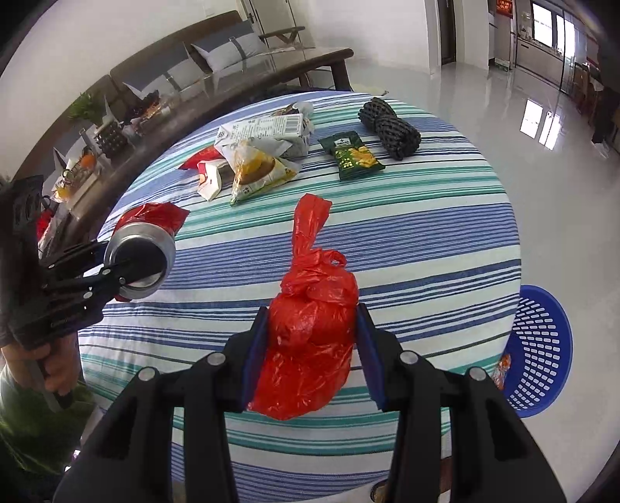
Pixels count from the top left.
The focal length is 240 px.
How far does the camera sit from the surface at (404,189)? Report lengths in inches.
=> 9.0
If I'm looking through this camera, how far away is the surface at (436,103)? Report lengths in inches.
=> 48.9
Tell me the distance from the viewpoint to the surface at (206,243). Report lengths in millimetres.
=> 245
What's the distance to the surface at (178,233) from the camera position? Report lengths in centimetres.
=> 26.7
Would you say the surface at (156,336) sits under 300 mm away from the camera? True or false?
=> true
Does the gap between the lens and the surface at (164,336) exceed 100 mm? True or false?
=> true
